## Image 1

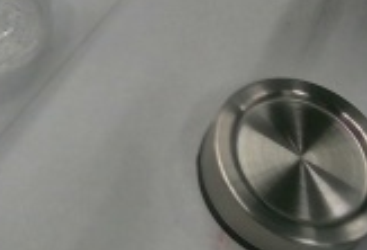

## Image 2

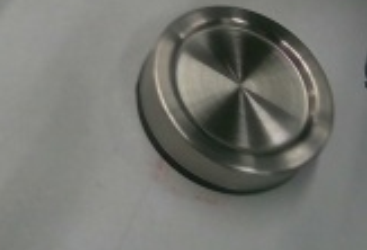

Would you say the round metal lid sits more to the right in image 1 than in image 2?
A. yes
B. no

A.

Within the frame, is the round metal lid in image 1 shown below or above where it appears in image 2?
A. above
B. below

B.

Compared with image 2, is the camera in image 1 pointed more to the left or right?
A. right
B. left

B.

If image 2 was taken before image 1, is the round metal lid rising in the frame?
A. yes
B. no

B.

